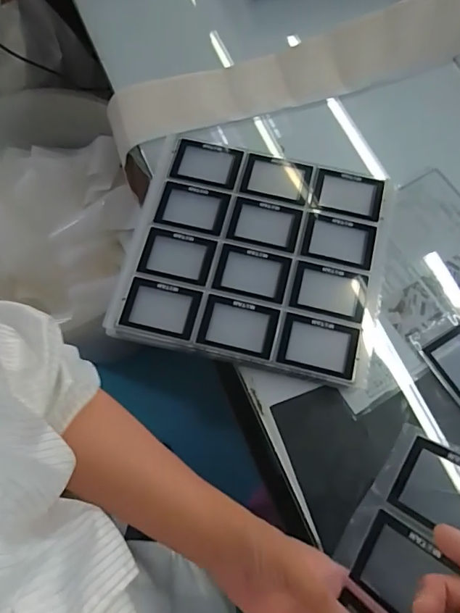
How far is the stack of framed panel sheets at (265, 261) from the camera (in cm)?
57.1
